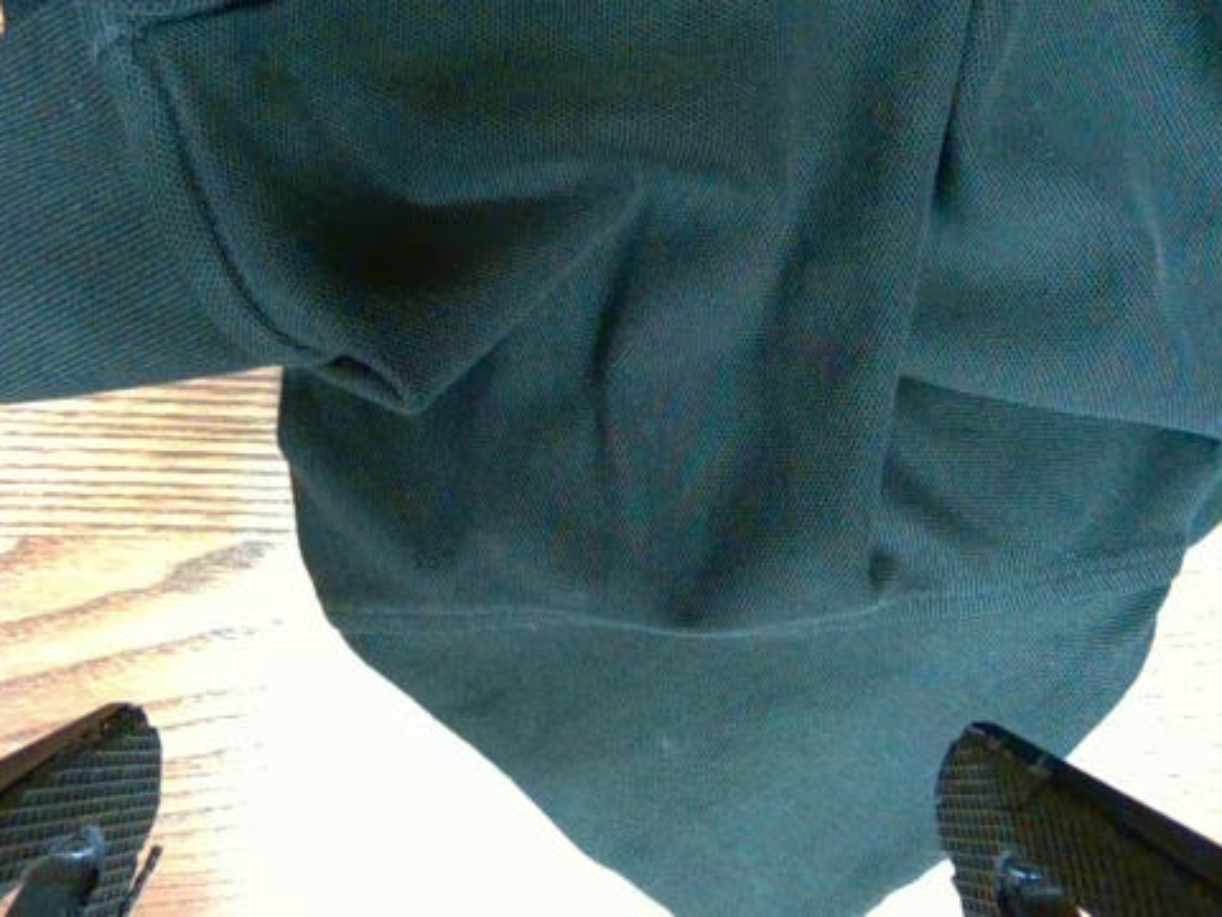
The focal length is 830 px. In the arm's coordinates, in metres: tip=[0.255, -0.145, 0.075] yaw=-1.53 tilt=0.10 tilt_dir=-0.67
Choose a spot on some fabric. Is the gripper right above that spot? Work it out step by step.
Fabric: at (803, 317)
Spot straight below the gripper: (530, 515)
Offset right in the image ≈ 0.048 m
Offset up in the image ≈ 0.037 m
Image right, in the arm's axes = (cos(yaw), sin(yaw)) = (cos(-1.53), sin(-1.53)) = (0.041, -0.999)
Image up, in the arm's axes = (-sin(yaw), cos(yaw)) = (0.999, 0.041)
Move = offset right × image right + offset up × image up = 0.048 × (0.041, -0.999) + 0.037 × (0.999, 0.041) = (0.039, -0.046) m
Goal = tip + move = (0.255, -0.145) + (0.039, -0.046) = (0.294, -0.191) m
Distance to move = √(0.039² + (-0.046)²) = 0.060 m
Lined up (within 0.02 m)? 0.060 ≥ 0.02, so no
